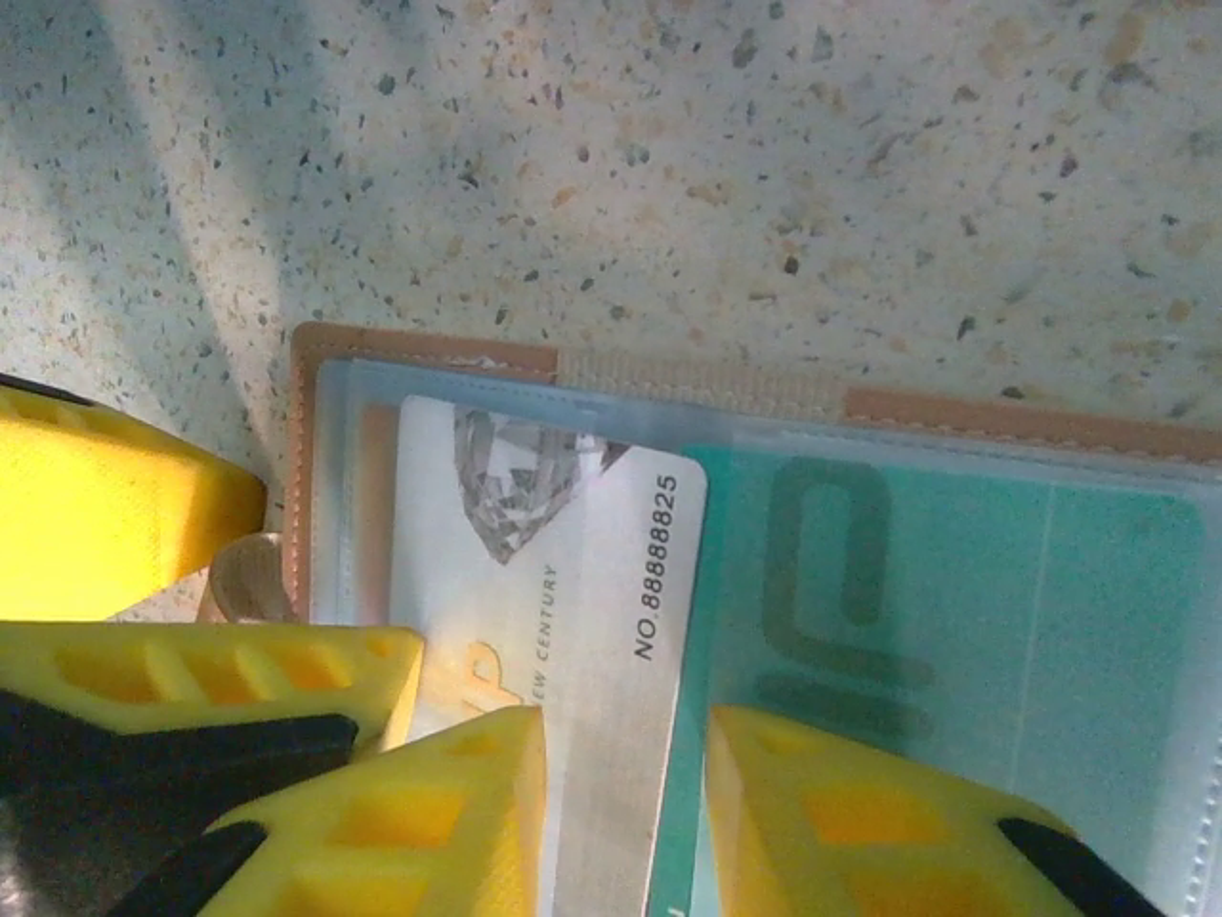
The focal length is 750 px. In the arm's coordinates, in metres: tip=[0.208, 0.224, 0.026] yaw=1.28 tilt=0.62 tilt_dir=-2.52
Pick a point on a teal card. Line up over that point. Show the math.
Teal card: at (957, 593)
Spot straight below the gripper: (649, 723)
Offset right in the image ≈ 0.036 m
Offset up in the image ≈ 0.021 m
Image right, in the arm's axes = (cos(yaw), sin(yaw)) = (cos(1.28), sin(1.28)) = (0.287, 0.958)
Image up, in the arm's axes = (-sin(yaw), cos(yaw)) = (-0.958, 0.287)
Move = offset right × image right + offset up × image up = 0.036 × (0.287, 0.958) + 0.021 × (-0.958, 0.287) = (-0.010, 0.041) m
New position = tip + move = (0.208, 0.224) + (-0.010, 0.041) = (0.198, 0.265) m
Distance to move = √((-0.010)² + 0.041²) = 0.042 m
Lined up before the move (within 0.02 m)? 0.042 ≥ 0.02, so no
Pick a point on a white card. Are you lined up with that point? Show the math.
White card: at (571, 574)
Spot straight below the gripper: (649, 723)
Offset right in the image ≈ -0.012 m
Offset up in the image ≈ 0.019 m
Image right, in the arm's axes = (cos(yaw), sin(yaw)) = (cos(1.28), sin(1.28)) = (0.287, 0.958)
Image up, in the arm's axes = (-sin(yaw), cos(yaw)) = (-0.958, 0.287)
Move = offset right × image right + offset up × image up = -0.012 × (0.287, 0.958) + 0.019 × (-0.958, 0.287) = (-0.022, -0.006) m
New position = tip + move = (0.208, 0.224) + (-0.022, -0.006) = (0.186, 0.218) m
Distance to move = √((-0.022)² + (-0.006)²) = 0.023 m
Lined up (within 0.02 m)? 0.023 ≥ 0.02, so no
